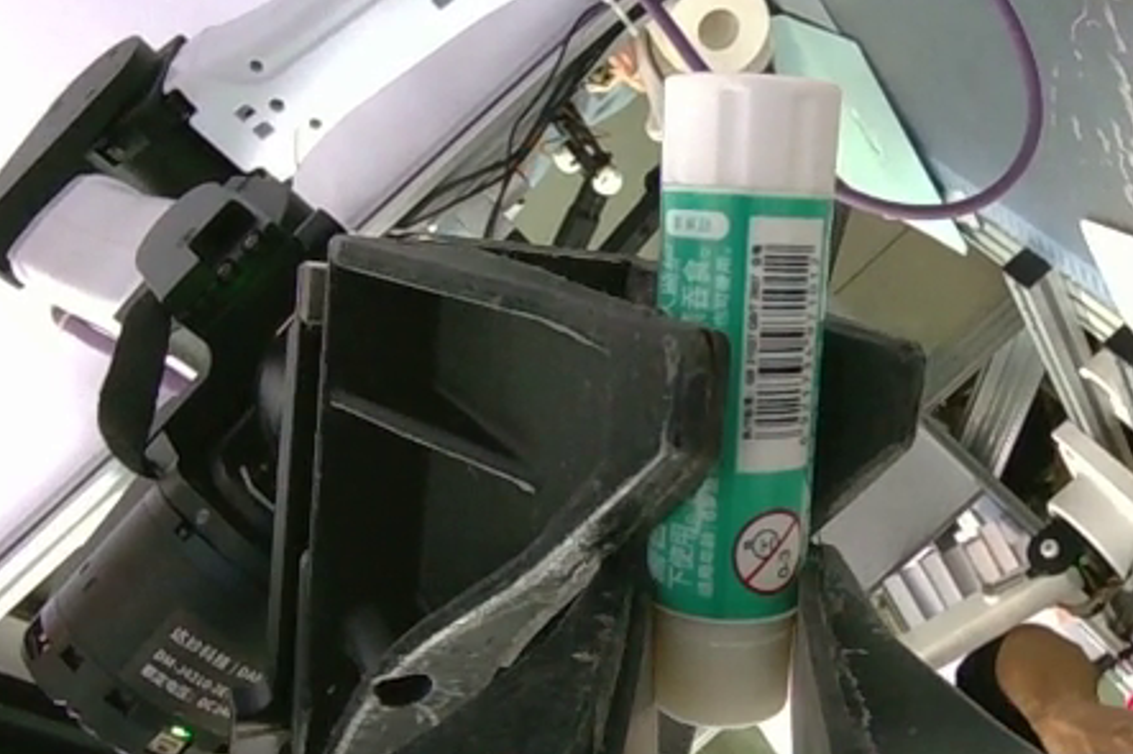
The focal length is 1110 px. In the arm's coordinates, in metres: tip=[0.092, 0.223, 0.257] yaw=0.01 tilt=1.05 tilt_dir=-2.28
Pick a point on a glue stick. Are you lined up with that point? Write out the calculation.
Glue stick: at (750, 123)
Spot straight below the gripper: (853, 432)
Gap right in the image ≈ -0.033 m
Gap up in the image ≈ 0.039 m
Image right, in the arm's axes = (cos(yaw), sin(yaw)) = (cos(0.01), sin(0.01)) = (1.000, 0.010)
Image up, in the arm's axes = (-sin(yaw), cos(yaw)) = (-0.010, 1.000)
Move = gap right * image right + gap up * image up = -0.033 * (1.000, 0.010) + 0.039 * (-0.010, 1.000) = (-0.033, 0.039) m
Target = tip + move = (0.092, 0.223) + (-0.033, 0.039) = (0.059, 0.262) m
Length of the move = sqrt((-0.033)^2 + 0.039^2) = 0.051 m
Lined up (within 0.02 m)? 0.051 >= 0.02, so no
